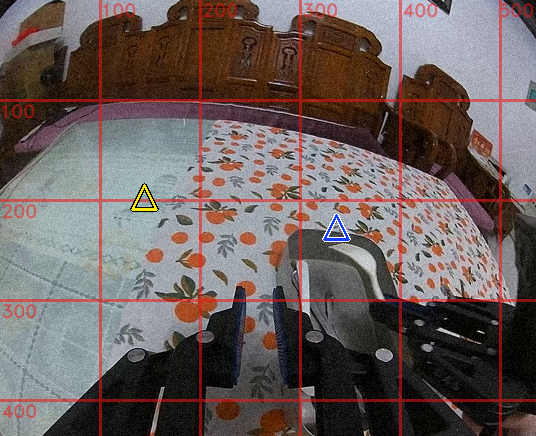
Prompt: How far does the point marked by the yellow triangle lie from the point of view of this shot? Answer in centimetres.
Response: 32.5 cm.

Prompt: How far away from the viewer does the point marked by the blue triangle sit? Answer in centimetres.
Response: 34.5 cm.

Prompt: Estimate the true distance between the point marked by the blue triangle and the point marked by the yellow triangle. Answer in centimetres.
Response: 30.9 cm.

